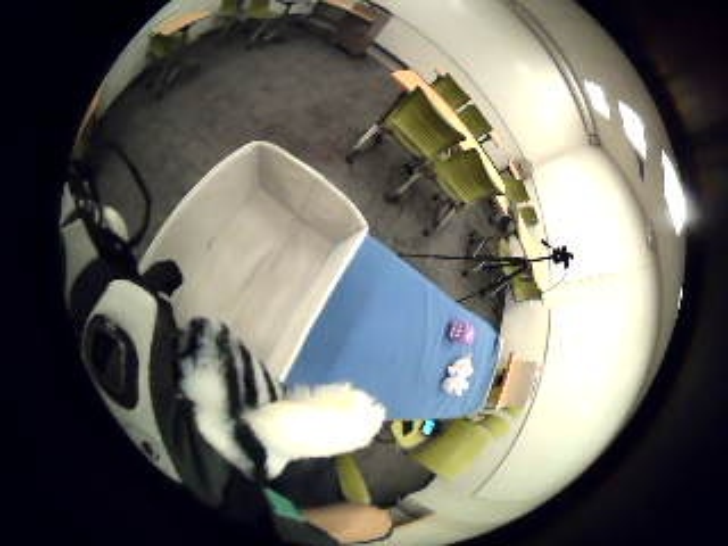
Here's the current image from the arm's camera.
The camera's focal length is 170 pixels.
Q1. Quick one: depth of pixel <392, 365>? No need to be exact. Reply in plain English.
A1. From the viewpoint of this photo, pixel <392, 365> is 375 mm away.

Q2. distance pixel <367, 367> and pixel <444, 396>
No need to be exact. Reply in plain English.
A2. The 3D distance between pixel <367, 367> and pixel <444, 396> comes to 326 mm.

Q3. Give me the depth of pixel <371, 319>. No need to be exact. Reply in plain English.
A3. Pixel <371, 319> lies at roughly 368 mm from the camera.

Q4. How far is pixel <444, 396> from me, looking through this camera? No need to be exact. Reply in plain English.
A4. The estimated depth of pixel <444, 396> from the camera is 431 mm.

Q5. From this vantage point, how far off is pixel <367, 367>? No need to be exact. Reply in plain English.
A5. The camera sees pixel <367, 367> at a depth of 349 mm.

